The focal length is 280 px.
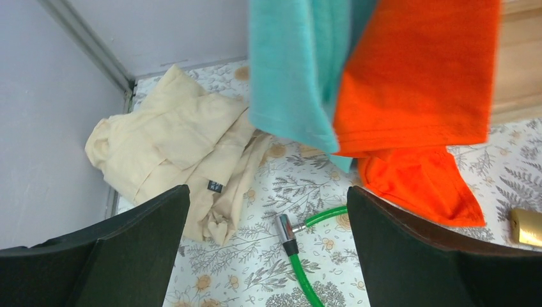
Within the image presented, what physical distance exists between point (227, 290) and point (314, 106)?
329mm

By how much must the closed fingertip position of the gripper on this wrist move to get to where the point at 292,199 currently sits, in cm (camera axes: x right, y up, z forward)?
(3.4, -4.8, 28.4)

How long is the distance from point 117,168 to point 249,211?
0.219 meters

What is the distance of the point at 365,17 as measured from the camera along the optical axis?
167 millimetres

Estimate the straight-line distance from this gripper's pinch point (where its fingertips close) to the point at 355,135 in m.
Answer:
0.082

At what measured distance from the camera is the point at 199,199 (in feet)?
1.327

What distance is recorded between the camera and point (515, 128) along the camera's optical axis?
0.442m

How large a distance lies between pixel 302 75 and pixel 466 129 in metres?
0.111

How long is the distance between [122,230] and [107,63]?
1.963ft

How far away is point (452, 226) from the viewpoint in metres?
0.382

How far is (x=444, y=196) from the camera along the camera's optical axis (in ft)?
1.315

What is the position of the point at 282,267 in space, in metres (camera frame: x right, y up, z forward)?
(0.014, -0.157, 0.388)

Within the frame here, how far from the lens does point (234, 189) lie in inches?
16.42

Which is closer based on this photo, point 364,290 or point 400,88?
point 400,88

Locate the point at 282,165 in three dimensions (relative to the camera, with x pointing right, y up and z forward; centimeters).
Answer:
(1.6, -1.5, 46.3)

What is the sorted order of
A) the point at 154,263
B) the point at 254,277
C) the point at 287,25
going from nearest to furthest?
the point at 154,263 < the point at 287,25 < the point at 254,277

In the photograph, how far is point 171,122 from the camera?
45.2 centimetres

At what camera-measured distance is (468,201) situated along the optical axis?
38.6 cm

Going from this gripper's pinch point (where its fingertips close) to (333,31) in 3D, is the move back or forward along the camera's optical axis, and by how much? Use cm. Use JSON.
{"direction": "forward", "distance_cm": 2.2}

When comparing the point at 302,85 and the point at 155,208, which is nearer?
the point at 155,208

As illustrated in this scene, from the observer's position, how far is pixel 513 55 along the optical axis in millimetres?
501

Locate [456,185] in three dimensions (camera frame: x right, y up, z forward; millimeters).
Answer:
(274, -43, 405)

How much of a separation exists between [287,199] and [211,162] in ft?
0.431

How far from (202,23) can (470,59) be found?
50.3cm

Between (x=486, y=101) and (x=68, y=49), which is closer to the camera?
(x=486, y=101)

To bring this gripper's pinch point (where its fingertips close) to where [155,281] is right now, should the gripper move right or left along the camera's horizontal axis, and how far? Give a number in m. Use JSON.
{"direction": "left", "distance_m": 0.044}

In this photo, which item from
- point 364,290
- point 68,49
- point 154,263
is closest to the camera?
point 154,263
